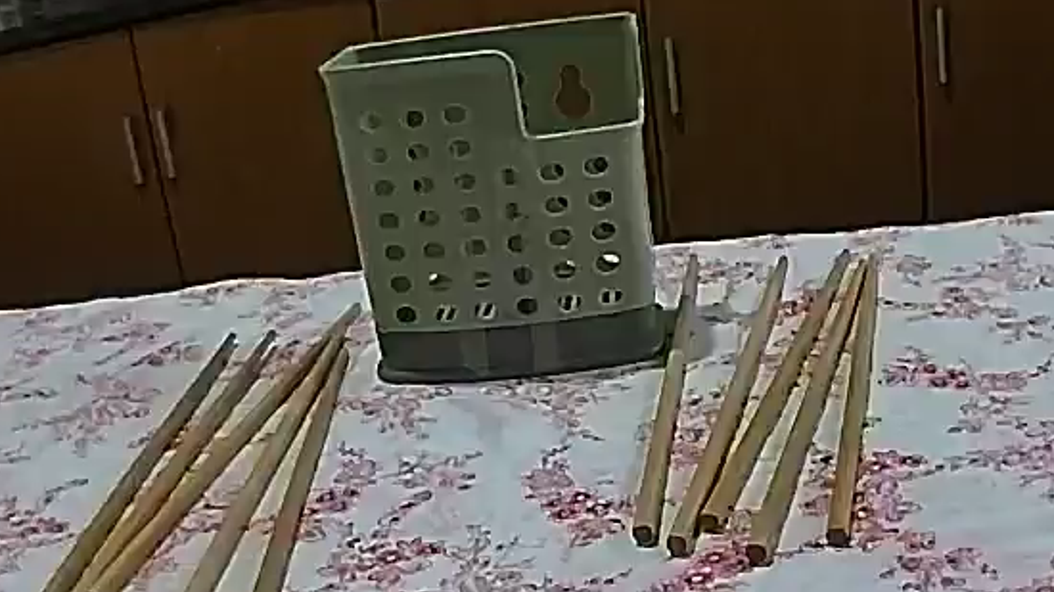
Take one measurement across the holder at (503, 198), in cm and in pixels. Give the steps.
Physical size ≈ 12.7 cm
Edges: (353, 223), (646, 186)
Apparent size = √((646 - 353)² + (223 - 186)²) = 295 px
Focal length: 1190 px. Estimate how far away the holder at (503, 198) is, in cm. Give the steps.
Distance from the camera = focal length · physical size / apparent size = 1190 · 12.7 / 295 = 51.2 cm
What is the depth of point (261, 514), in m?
0.428
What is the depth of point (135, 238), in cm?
174.9
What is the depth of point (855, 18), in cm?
159.0
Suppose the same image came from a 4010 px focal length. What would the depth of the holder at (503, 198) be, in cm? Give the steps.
Distance from the camera = focal length · physical size / apparent size = 4010 · 12.7 / 295 = 172.6 cm
